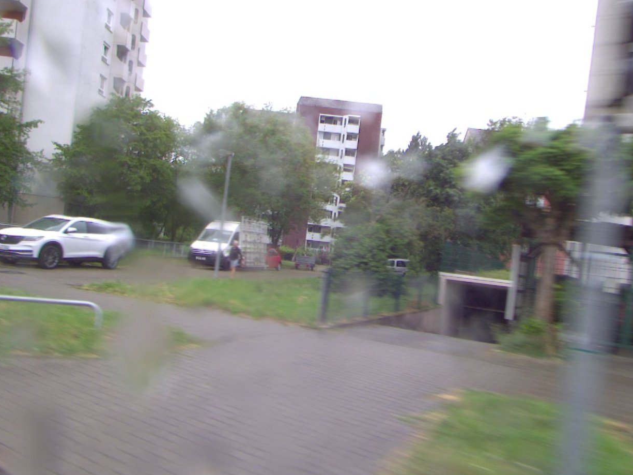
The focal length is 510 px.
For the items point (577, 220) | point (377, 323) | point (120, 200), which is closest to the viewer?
point (577, 220)

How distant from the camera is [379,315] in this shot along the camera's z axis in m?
13.2

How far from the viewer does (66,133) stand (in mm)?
39287

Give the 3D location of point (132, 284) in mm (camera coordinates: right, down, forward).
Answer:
(-5032, 1239, 13886)

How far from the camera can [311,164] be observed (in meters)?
38.5

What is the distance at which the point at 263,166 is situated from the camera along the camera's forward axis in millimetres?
33091

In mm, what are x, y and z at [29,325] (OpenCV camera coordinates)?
(-3567, 1051, 6317)

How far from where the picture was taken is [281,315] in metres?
10.1

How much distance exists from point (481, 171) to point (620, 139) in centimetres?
739

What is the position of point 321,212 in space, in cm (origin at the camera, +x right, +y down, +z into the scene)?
(38, -191, 4054)

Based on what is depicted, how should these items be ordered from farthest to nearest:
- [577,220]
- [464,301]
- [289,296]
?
[464,301] > [289,296] > [577,220]

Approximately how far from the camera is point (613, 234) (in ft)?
9.36

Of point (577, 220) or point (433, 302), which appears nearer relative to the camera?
point (577, 220)

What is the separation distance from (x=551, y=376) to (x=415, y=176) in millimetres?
35432

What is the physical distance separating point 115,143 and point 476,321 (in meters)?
27.1

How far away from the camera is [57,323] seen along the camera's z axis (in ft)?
21.0

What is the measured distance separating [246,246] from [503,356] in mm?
20778

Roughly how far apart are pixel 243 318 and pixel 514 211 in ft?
19.6

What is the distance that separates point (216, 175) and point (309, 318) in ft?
87.4

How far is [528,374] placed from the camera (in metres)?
7.11

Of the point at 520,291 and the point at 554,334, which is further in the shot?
the point at 520,291

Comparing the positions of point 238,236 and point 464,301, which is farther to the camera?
point 238,236

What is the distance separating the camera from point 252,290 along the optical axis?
50.6ft
